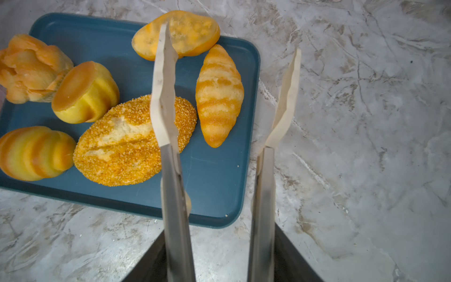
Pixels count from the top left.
Q1. Shift needed to aim at the dark blue tray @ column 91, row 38, excluding any forward motion?
A1. left: 21.6 cm, then up: 11.0 cm

Q2. What is the remaining forward travel for the fingers to reach the dark blue tray?
A2. 25.1 cm

